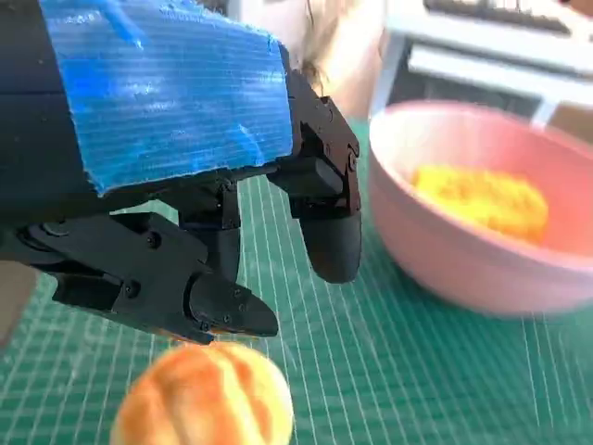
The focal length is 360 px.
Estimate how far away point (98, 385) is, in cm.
19.1
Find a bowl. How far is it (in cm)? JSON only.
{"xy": [485, 271], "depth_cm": 19.6}
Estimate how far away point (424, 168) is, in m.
0.300
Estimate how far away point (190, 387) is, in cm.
14.9
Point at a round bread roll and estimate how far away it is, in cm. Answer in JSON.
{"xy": [219, 393], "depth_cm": 14.9}
